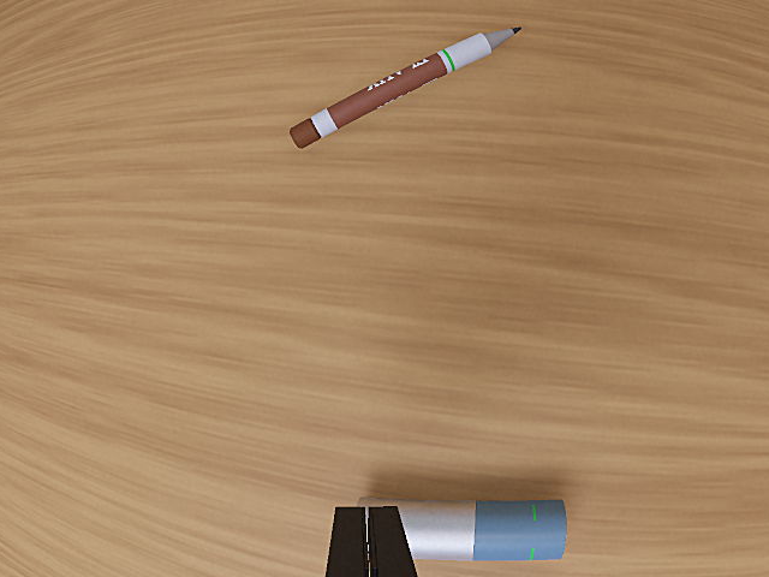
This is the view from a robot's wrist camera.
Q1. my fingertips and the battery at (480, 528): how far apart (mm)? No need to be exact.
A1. About 42 mm

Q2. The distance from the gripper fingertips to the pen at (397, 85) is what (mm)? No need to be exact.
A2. About 150 mm

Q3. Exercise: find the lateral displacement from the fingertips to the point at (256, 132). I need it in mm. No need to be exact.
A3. Left: 44 mm

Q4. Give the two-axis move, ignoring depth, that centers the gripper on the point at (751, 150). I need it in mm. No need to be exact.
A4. Right: 155 mm; up: 116 mm

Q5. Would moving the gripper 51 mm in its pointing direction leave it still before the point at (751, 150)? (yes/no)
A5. No

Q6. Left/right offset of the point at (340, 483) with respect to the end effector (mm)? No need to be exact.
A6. Left: 8 mm

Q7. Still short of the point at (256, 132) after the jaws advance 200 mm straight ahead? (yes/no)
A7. No

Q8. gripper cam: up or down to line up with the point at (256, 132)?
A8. Up

